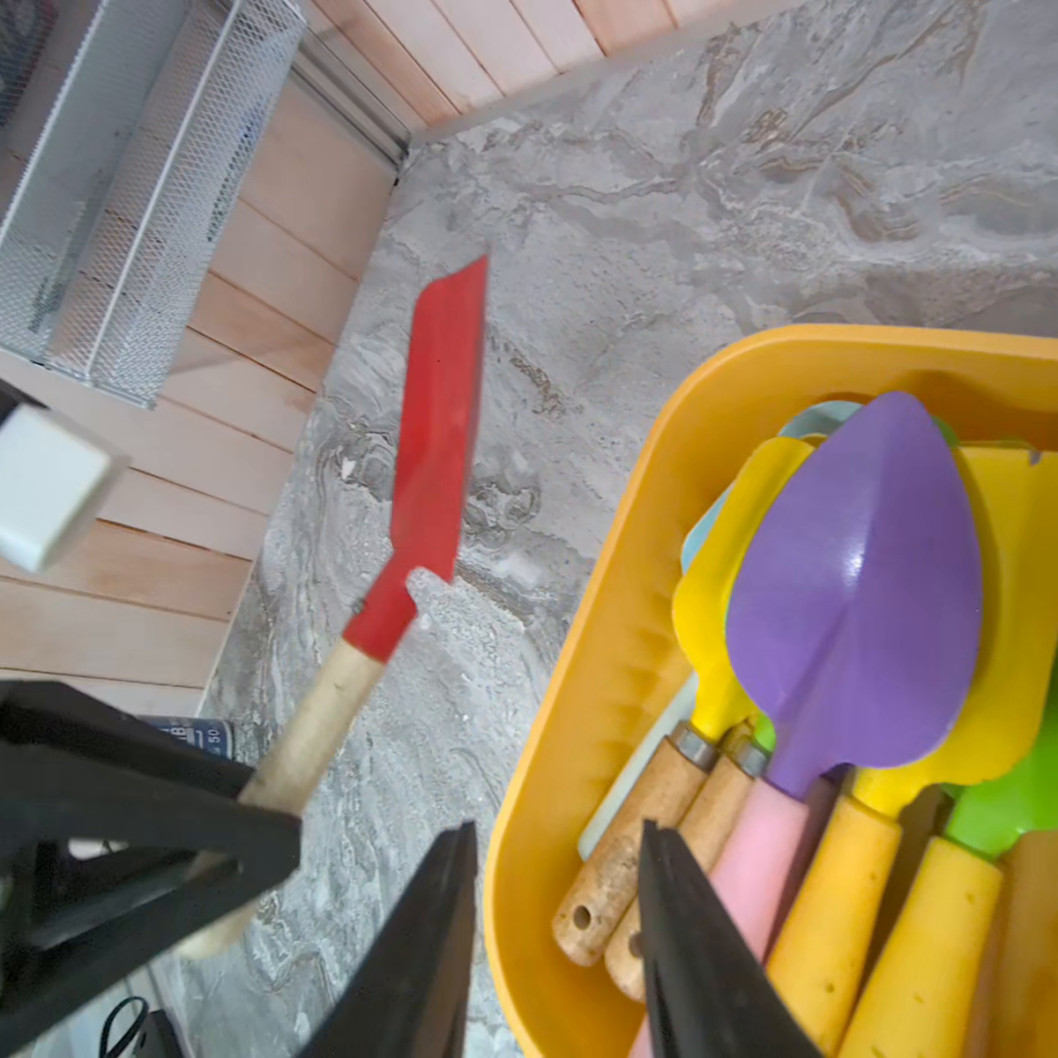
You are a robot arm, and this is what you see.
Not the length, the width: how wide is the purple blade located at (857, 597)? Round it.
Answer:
8 centimetres or so.
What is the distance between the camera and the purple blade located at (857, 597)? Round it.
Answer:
The depth is 18 centimetres.
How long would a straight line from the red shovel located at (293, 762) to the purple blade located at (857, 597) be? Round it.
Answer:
Roughly 17 centimetres.
